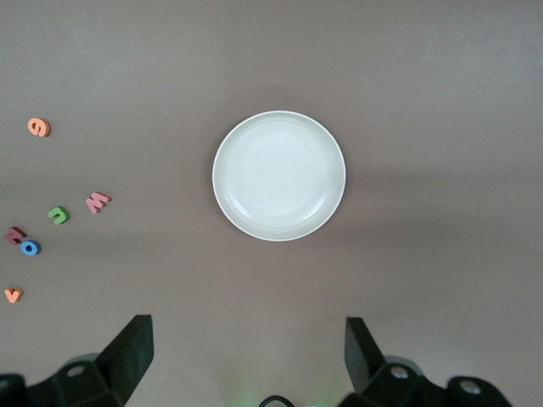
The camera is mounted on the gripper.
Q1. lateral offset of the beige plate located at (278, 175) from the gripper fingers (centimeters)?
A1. right: 2 centimetres

